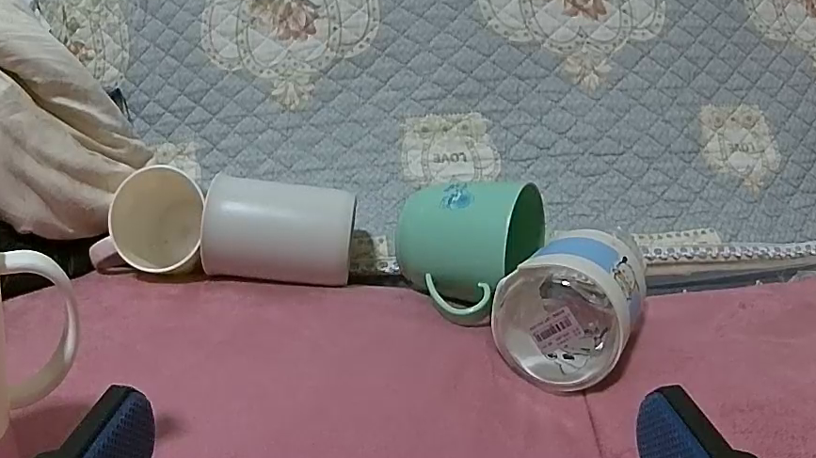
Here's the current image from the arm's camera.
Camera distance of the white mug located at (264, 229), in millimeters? About 410 millimeters.
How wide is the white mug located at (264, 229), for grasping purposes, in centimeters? About 7.2 centimeters.
